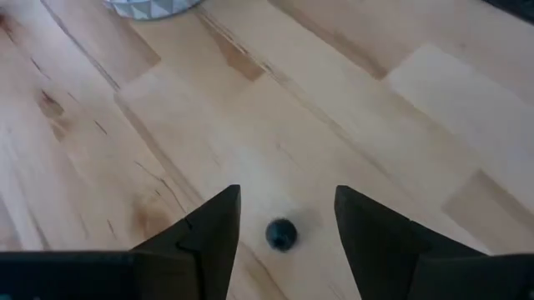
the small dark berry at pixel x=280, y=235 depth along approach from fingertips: 0.6 cm
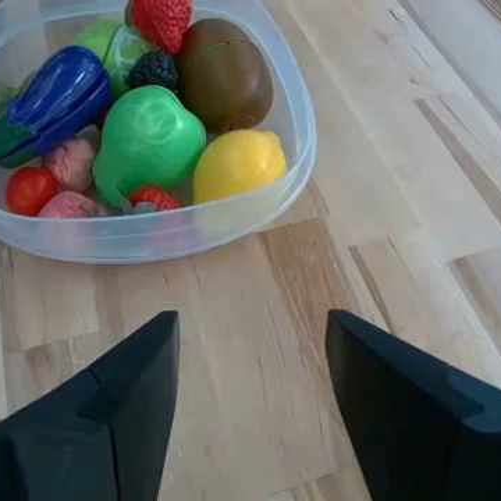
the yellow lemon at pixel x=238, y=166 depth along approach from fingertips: 11.1 cm
